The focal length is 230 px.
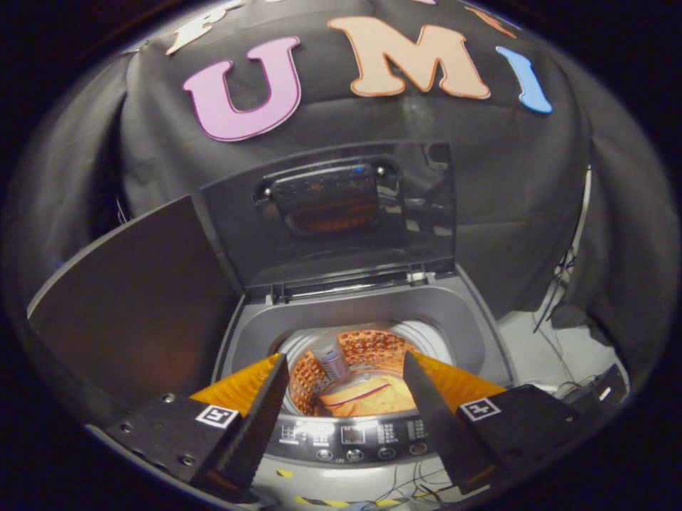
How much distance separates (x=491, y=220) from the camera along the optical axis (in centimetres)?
52.3

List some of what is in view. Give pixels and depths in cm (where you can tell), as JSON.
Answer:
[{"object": "dark flat panel", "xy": [136, 305]}, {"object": "top-loading washing machine", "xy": [378, 312], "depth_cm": 35.7}, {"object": "drum", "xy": [370, 351]}, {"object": "orange garment", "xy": [366, 397]}, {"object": "control panel", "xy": [352, 434], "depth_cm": 15.5}]

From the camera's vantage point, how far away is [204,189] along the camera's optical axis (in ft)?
0.891

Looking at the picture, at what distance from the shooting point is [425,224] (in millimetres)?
310

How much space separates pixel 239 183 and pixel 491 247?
642mm

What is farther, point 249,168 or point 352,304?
point 352,304

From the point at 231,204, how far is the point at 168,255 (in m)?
0.116

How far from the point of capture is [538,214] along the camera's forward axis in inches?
19.56

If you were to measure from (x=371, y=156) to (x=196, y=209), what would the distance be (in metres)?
0.274

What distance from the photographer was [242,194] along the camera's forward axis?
0.920ft

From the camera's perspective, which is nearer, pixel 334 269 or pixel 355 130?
pixel 334 269

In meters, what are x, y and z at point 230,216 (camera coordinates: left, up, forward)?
(0.154, 0.064, 0.296)

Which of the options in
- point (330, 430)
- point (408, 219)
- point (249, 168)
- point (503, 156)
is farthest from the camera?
point (503, 156)

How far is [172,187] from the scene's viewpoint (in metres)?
0.464

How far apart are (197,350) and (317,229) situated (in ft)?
0.818

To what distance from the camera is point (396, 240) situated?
323mm

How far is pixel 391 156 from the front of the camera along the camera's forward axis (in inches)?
10.19

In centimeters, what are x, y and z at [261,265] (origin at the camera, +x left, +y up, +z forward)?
(12.1, -1.6, 34.2)
